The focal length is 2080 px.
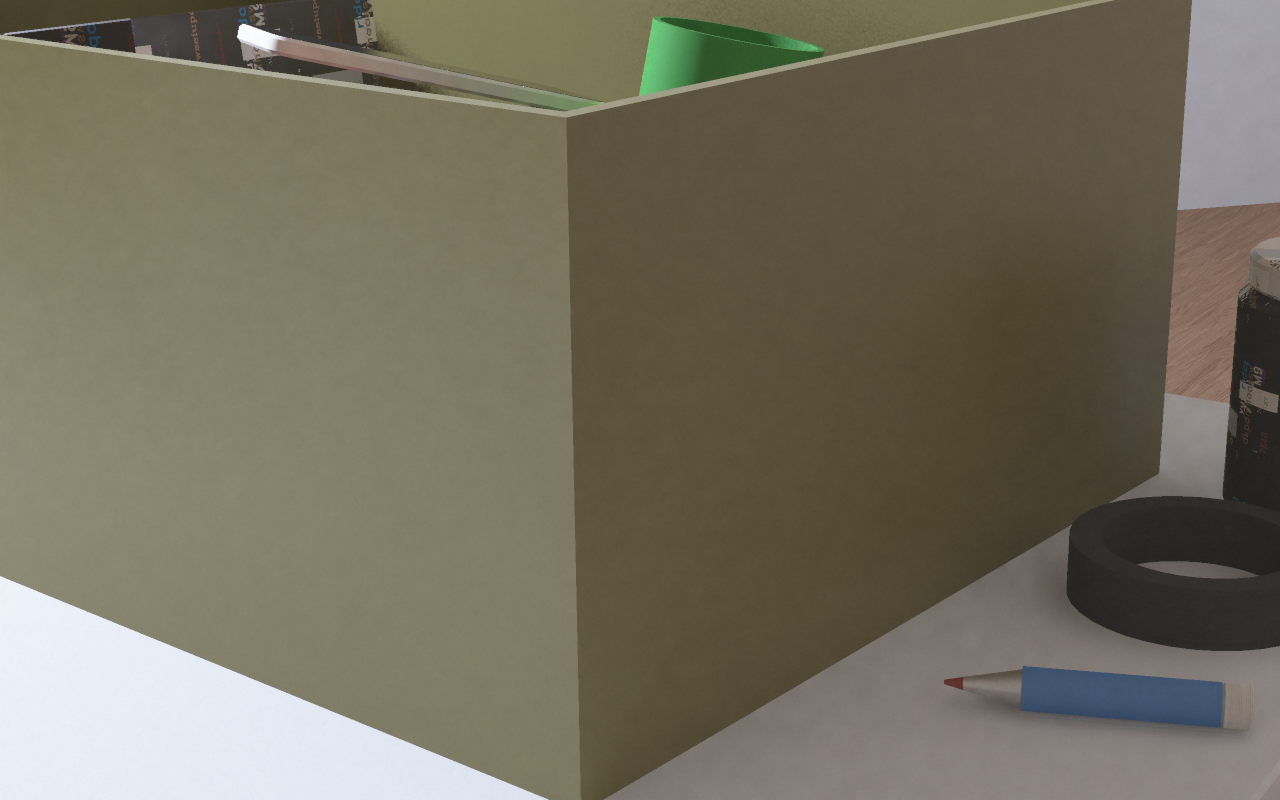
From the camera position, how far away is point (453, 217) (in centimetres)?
62.7

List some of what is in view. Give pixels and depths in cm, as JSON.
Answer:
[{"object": "phone", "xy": [411, 69], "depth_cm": 91.1}, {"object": "marker", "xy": [1117, 696], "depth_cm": 70.5}]

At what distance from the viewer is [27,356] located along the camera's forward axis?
31.25 inches

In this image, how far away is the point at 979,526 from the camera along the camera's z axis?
0.82m

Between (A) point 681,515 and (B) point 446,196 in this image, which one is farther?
(A) point 681,515

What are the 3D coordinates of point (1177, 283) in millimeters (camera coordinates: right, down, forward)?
(1013, -220, 3928)

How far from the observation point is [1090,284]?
86.0cm

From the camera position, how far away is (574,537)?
62.7 centimetres

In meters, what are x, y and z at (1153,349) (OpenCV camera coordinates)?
(0.226, -0.022, 0.919)

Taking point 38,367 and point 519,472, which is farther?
point 38,367

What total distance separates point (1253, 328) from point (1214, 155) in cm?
381.8

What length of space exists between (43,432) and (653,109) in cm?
31.1

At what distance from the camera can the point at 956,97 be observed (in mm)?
750

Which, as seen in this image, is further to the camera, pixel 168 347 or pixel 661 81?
pixel 661 81

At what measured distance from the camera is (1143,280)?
898 millimetres

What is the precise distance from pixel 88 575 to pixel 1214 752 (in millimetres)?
421

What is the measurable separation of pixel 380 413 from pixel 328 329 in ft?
0.11

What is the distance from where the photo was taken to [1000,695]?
716 mm
